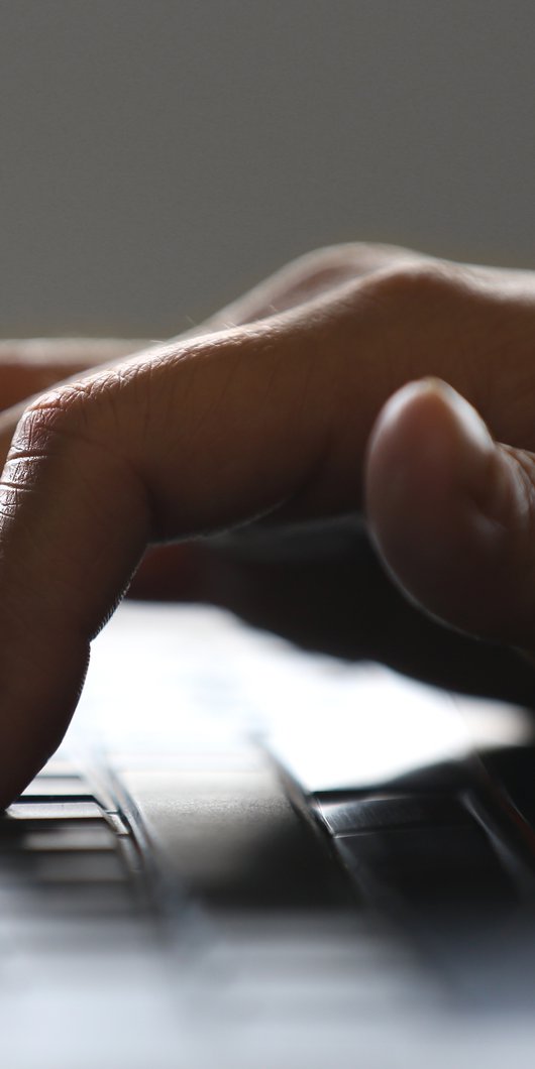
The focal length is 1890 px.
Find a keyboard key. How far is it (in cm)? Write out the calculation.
Pixel: (392, 813)
Edge pixels: (319, 815), (465, 809)
Size in pixels = √((465 − 319)² + (815 − 809)²) = 146 px
Physical size ≈ 1.6 cm
Distance from the camera = focal length × physical size ÷ size in pixels = 1890 × 1.6 ÷ 146 = 20.7 cm
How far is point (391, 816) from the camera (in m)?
0.205
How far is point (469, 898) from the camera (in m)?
0.186
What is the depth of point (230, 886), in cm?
18.8
